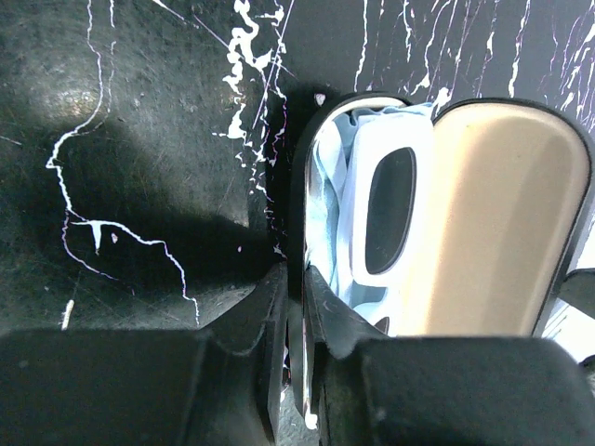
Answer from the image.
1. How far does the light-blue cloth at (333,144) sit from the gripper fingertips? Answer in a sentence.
From the end effector fingertips to the light-blue cloth it is 6 cm.
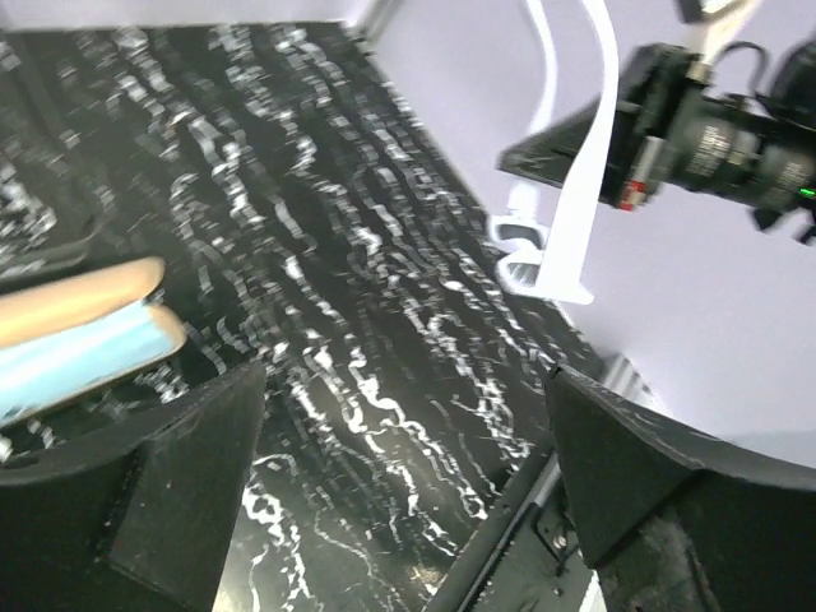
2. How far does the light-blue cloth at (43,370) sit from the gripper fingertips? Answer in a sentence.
From the end effector fingertips to the light-blue cloth it is 36 cm.
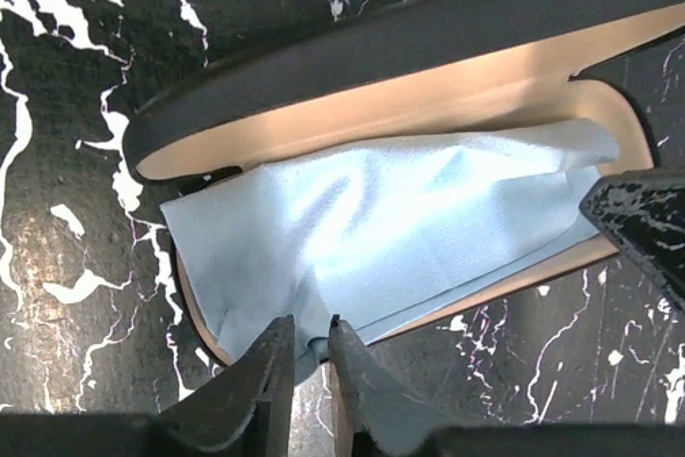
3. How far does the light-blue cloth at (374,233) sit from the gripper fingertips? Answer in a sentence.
From the end effector fingertips to the light-blue cloth it is 3 cm.
